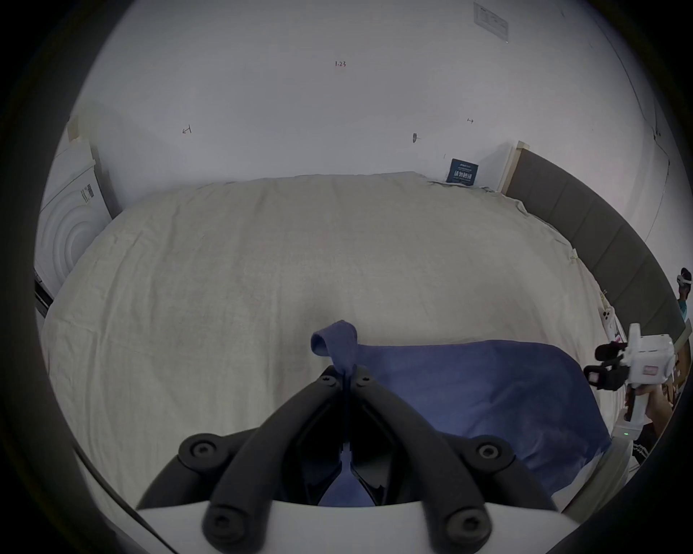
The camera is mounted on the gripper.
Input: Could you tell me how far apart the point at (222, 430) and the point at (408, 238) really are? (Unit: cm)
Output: Best guess: 47.4cm.
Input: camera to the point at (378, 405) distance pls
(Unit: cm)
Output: Estimated at 7.0cm.
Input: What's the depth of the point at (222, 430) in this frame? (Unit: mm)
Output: Around 165mm.
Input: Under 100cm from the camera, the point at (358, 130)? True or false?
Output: true
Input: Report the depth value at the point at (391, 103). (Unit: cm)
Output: I'd say 61.3cm.
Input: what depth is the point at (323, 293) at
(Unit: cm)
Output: Around 31.6cm.
